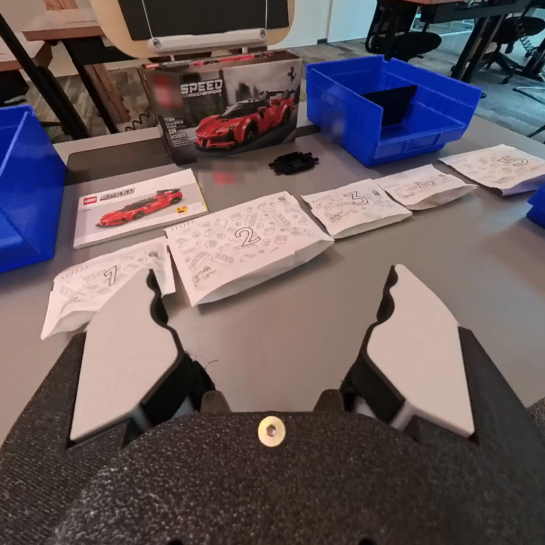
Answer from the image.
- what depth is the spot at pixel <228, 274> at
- Around 26.7cm.
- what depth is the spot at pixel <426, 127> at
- Around 49.5cm.
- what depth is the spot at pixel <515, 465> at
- Around 4.7cm.
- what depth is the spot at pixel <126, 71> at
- Around 315.5cm.
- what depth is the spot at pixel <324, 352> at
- Around 24.0cm.
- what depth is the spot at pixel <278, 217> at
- Around 32.9cm.
